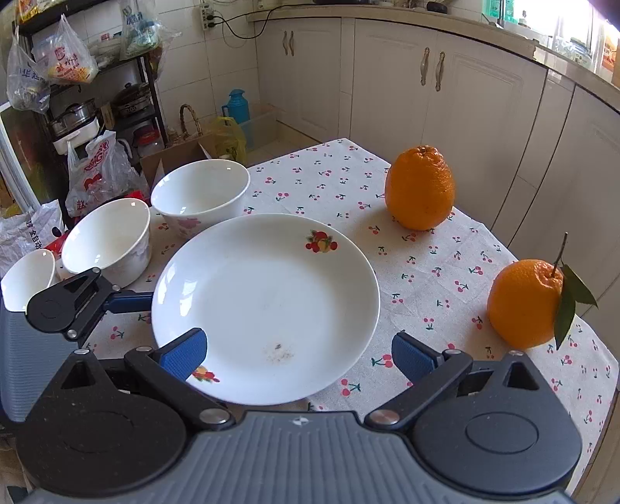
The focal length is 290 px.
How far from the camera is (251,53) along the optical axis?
1409 millimetres

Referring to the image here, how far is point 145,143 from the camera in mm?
1209

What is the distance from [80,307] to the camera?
172 millimetres

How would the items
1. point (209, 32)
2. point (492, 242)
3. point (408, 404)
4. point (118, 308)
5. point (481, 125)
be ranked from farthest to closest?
point (209, 32), point (481, 125), point (492, 242), point (118, 308), point (408, 404)

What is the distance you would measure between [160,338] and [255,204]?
0.667ft

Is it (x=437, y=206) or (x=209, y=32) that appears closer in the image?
(x=437, y=206)

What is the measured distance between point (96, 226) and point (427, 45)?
100.3 cm

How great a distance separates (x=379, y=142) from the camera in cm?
109.0

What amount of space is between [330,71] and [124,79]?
1.09 metres

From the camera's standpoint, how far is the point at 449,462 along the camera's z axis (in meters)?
0.04

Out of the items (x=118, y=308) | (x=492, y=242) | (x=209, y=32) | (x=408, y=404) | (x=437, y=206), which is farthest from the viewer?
(x=209, y=32)

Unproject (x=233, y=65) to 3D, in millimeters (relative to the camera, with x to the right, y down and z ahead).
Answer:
(-408, -1217, 1416)

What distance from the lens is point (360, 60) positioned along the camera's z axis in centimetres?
91.6

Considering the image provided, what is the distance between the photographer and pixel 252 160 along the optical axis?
1523mm

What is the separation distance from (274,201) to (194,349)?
252 millimetres

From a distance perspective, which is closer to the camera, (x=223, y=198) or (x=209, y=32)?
(x=223, y=198)

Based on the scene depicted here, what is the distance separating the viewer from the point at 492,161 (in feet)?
2.33

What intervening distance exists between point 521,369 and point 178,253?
25.8 centimetres

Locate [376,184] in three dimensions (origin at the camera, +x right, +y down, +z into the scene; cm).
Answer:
(10.1, -10.9, 36.6)

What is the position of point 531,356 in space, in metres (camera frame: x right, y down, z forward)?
(0.222, 0.086, 0.201)

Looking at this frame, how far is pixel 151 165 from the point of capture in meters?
0.94

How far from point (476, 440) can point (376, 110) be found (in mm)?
1200

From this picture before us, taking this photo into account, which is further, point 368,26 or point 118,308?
point 368,26
